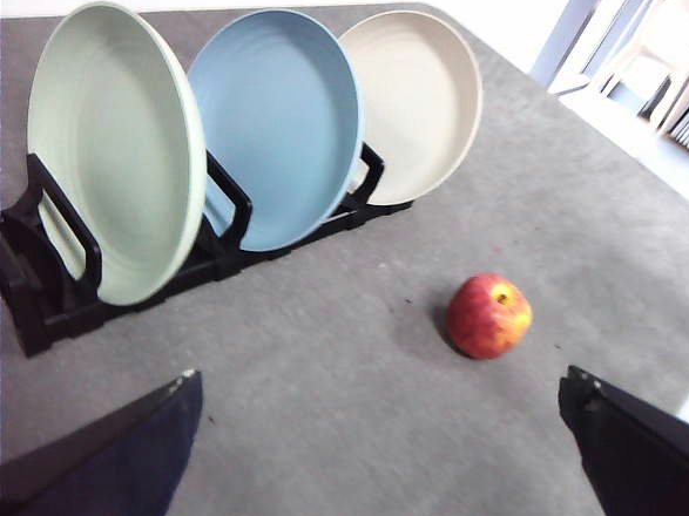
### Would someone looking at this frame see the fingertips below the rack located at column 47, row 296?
yes

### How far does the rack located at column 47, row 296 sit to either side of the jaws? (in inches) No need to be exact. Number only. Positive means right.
-9

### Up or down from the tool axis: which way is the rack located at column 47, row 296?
down

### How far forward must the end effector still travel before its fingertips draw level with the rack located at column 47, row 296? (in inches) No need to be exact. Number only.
9

